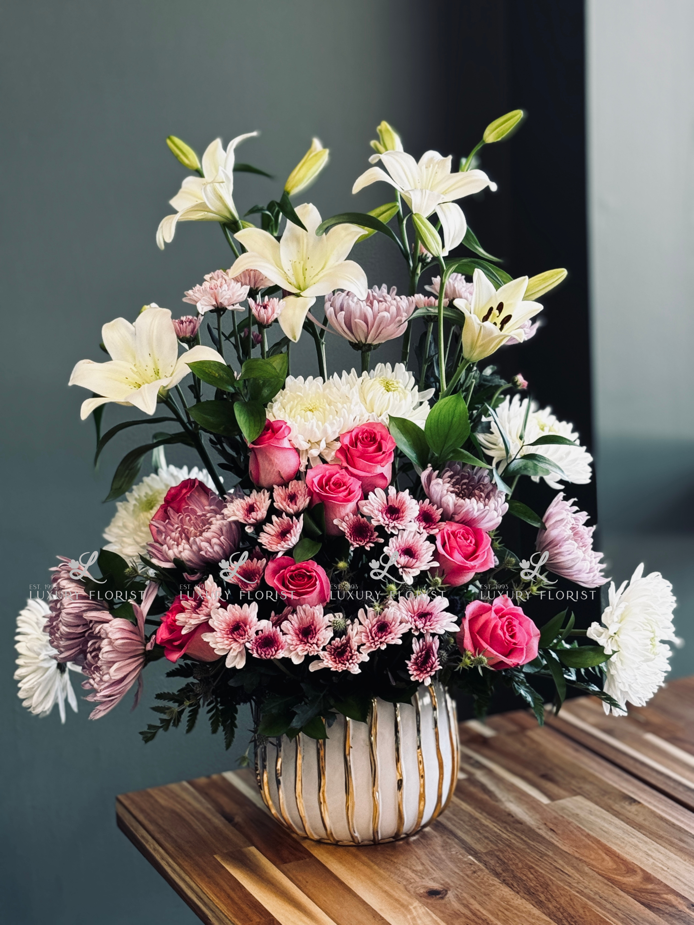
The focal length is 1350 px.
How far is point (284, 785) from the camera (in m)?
1.202
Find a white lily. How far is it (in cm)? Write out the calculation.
Pixel: (138, 362)
Edges: (69, 385), (210, 348)
Size in pixels = √((210 − 69)² + (385 − 348)²) = 146 px
Real size ≈ 12.0 cm
Depth = focal length × real size / size in pixels = 1350 × 12.0 / 146 = 111.0 cm
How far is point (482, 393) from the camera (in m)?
1.159
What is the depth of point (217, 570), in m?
1.120
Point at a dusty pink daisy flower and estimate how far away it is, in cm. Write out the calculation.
Pixel: (570, 544)
Edges: (551, 502), (589, 586)
Size in pixels = √((589 − 551)² + (586 − 502)²) = 92 px
Real size ≈ 7.8 cm
Depth = focal length × real size / size in pixels = 1350 × 7.8 / 92 = 114.5 cm
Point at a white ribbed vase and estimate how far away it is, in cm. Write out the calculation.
Pixel: (364, 772)
Edges: (266, 806), (457, 743)
Size in pixels = √((457 − 266)² + (806 − 743)²) = 201 px
Real size ≈ 17.6 cm
Depth = focal length × real size / size in pixels = 1350 × 17.6 / 201 = 118.2 cm
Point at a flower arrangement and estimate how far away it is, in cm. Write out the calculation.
Pixel: (336, 481)
Edges: (290, 735), (396, 134)
Size in pixels = √((396 − 290)² + (735 − 134)²) = 610 px
Real size ≈ 50.6 cm
Depth = focal length × real size / size in pixels = 1350 × 50.6 / 610 = 112.0 cm
